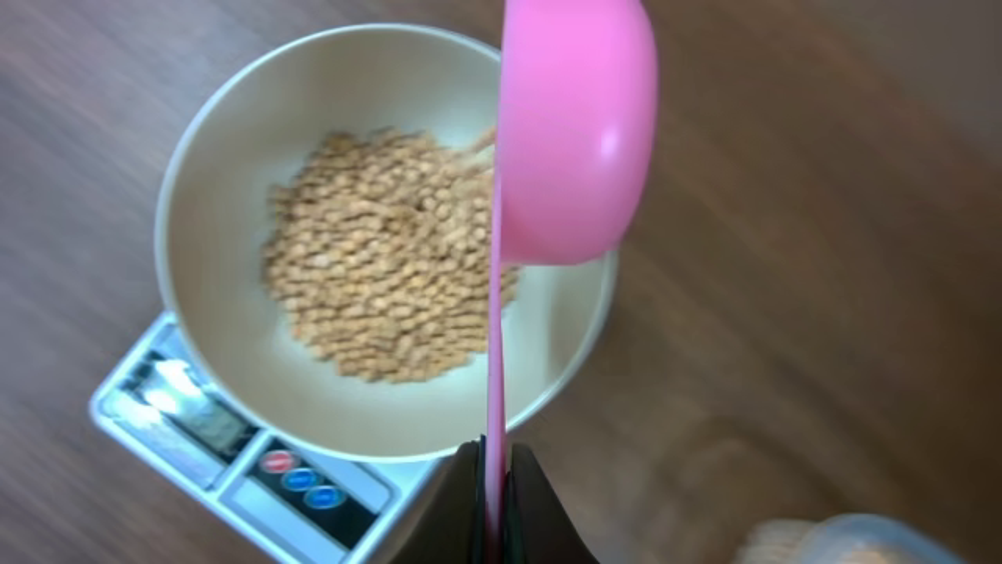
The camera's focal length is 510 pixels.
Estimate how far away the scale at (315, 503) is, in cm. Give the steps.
Physical span ≈ 15.6 cm
Edge pixels: (112, 374), (390, 528)
Apparent span = sqrt((390 - 112)^2 + (528 - 374)^2) = 318 px
Distance from the camera = focal length * physical span / apparent span = 510 * 15.6 / 318 = 25.0 cm
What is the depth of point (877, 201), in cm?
35.2
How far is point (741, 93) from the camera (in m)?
0.346
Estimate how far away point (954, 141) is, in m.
0.370
